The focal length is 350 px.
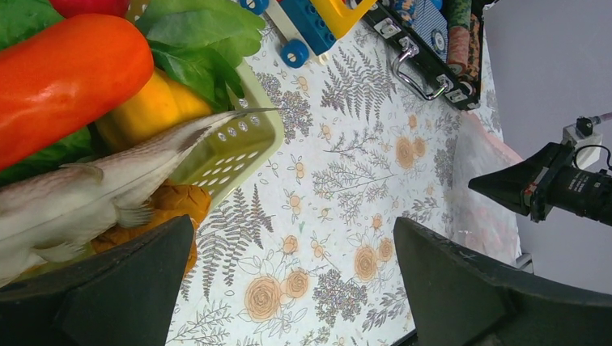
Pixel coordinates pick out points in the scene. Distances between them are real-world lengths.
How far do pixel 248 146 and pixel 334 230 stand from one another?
6.53 inches

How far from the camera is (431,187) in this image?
530 mm

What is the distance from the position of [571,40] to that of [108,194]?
0.831 m

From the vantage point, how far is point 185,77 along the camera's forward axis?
0.699 ft

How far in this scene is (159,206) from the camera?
183 mm

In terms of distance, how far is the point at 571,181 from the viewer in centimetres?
44.6

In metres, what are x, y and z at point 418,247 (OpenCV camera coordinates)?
(0.039, 0.026, 0.120)

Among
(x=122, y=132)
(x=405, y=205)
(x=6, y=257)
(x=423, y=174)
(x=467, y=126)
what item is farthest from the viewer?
(x=467, y=126)

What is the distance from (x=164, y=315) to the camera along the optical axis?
118mm

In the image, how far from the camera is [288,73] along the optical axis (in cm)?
37.2

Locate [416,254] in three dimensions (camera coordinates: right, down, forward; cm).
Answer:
(3.9, 2.8, 12.2)

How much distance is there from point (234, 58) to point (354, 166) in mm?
230

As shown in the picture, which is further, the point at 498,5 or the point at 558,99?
the point at 498,5

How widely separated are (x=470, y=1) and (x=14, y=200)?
26.89 inches

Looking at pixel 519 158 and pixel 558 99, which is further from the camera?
pixel 519 158

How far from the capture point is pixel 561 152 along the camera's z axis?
0.466 metres

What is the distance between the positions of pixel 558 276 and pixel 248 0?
31.65 inches

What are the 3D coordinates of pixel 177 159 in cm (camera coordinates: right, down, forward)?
(-6.7, -0.7, 17.8)

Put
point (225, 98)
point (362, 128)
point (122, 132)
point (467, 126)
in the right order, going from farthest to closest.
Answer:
point (467, 126) > point (362, 128) > point (225, 98) > point (122, 132)

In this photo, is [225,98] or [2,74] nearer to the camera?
[2,74]

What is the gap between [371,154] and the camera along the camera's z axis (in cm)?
44.7

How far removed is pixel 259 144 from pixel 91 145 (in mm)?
110

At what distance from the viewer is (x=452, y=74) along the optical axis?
1.759 ft
